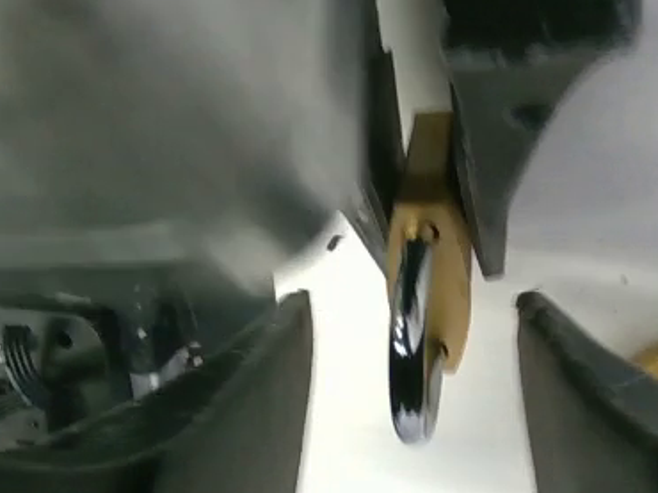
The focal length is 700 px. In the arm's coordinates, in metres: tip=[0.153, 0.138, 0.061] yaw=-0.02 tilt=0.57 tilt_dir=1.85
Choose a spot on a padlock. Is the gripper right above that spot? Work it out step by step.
Padlock: pixel (431, 246)
Going straight down, the gripper lands at: (416, 305)
Gap right in the image ≈ 0.005 m
Gap up in the image ≈ 0.017 m
Image right, in the arm's axes = (cos(yaw), sin(yaw)) = (cos(-0.02), sin(-0.02)) = (1.000, -0.020)
Image up, in the arm's axes = (-sin(yaw), cos(yaw)) = (0.020, 1.000)
Move = gap right × image right + gap up × image up = 0.005 × (1.000, -0.020) + 0.017 × (0.020, 1.000) = (0.005, 0.017) m
Target = tip + move = (0.153, 0.138) + (0.005, 0.017) = (0.158, 0.155) m
Length of the move = √(0.005² + 0.017²) = 0.018 m
Lined up (within 0.02 m)? 0.018 < 0.02, so yes
